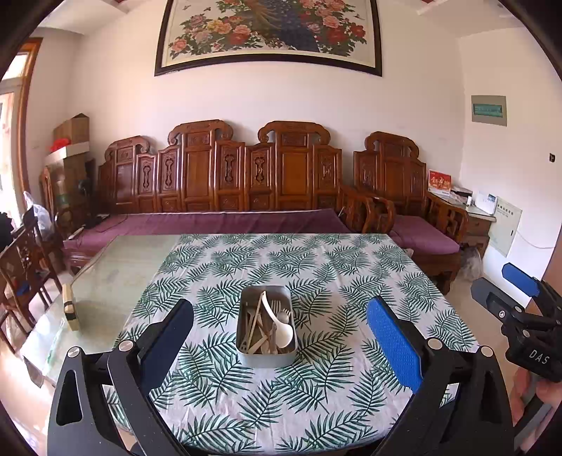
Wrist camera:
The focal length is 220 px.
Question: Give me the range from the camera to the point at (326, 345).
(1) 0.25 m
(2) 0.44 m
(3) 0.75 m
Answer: 2

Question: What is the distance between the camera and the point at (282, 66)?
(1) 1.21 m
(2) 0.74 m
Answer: 1

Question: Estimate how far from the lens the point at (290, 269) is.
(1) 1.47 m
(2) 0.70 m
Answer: 2

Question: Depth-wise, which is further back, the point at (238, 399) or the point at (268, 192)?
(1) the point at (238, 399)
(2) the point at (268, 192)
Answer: 2

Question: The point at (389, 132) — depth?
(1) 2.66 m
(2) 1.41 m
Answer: 2

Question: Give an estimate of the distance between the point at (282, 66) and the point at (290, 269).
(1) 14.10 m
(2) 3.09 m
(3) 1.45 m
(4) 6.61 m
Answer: 3

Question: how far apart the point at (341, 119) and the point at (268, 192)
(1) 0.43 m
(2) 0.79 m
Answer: 2

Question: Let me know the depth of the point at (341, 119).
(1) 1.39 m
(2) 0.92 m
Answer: 1

